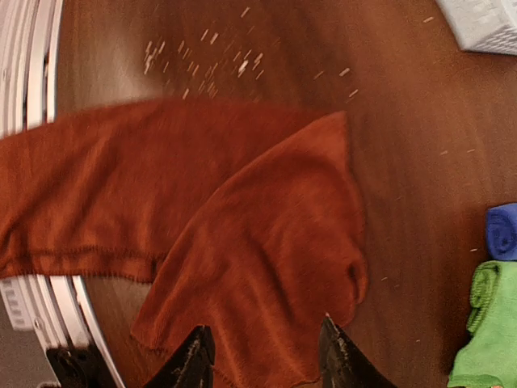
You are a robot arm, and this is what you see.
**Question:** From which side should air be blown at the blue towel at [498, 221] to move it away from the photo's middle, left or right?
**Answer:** left

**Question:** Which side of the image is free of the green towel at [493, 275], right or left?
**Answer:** left

